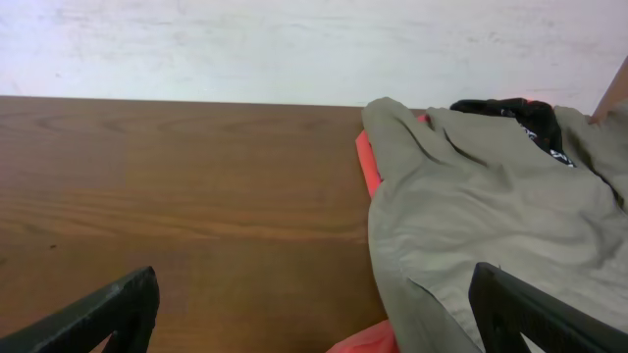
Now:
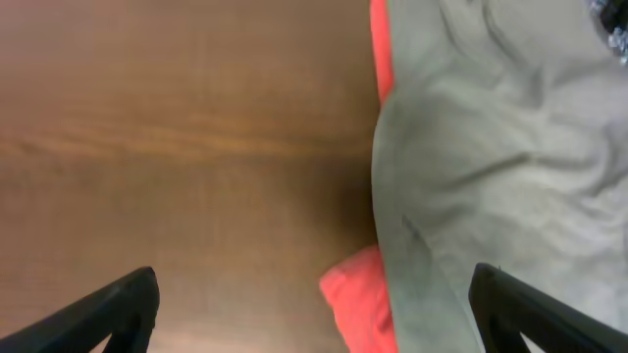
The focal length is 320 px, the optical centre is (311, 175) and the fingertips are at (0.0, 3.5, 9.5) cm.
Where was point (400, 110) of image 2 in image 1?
[389, 198]
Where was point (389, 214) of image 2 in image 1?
[392, 277]
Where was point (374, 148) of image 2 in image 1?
[369, 227]
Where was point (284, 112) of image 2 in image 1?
[283, 207]
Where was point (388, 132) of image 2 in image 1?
[380, 214]
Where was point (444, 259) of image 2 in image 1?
[459, 312]
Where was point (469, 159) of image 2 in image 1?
[461, 232]
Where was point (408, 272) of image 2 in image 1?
[421, 329]
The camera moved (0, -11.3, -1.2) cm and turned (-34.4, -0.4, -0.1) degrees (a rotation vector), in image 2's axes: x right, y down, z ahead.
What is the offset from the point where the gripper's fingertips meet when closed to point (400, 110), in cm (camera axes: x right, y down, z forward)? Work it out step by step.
Match in image 1: (389, 198)
Lens distortion: small
Without the rotation = (389, 198) rotated by (34.4, 0.4, 0.1) degrees = (404, -12)
Disparity in y = -12 - 110 = -122 px
Pixels from centre = -12 - 175 = -187 px
Depth = (focal length * move down - pixels from centre * move ahead) / disparity = (320 * (-11.3) - (-187) * (-1.2)) / (-122) = (-3616 - 224.4) / (-122) = -3840.4 / (-122) = 31.5 cm
Right of the camera = (x - centre x) * depth / focal length = (400 - 311) * 31.5 / 320 = 8.8 cm
Down from the camera = (y - centre y) * depth / focal length = (110 - 175) * 31.5 / 320 = -6.4 cm
From the fingertips = (right, down, depth) - fingertips = (8.8, -6.4, 31.5) - (0.0, 3.5, 9.5) = (8.8, -9.9, 22.0) cm
Between the fingers? no
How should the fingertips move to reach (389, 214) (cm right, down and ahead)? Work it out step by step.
Match in image 1: (392, 277)
Lens distortion: small
Without the rotation = (392, 277) rotated by (34.4, 0.4, 0.1) degrees = (394, 79)
Disparity in y = 79 - 214 = -135 px
Pixels from centre = 79 - 175 = -96 px
Depth = (focal length * move down - pixels from centre * move ahead) / disparity = (320 * (-11.3) - (-96) * (-1.2)) / (-135) = (-3616 - 115.2) / (-135) = -3731.2 / (-135) = 27.6 cm
Right of the camera = (x - centre x) * depth / focal length = (389 - 311) * 27.6 / 320 = 6.7 cm
Down from the camera = (y - centre y) * depth / focal length = (214 - 175) * 27.6 / 320 = 3.4 cm
From the fingertips = (right, down, depth) - fingertips = (6.7, 3.4, 27.6) - (0.0, 3.5, 9.5) = (6.7, -0.1, 18.1) cm
Between the fingers? no
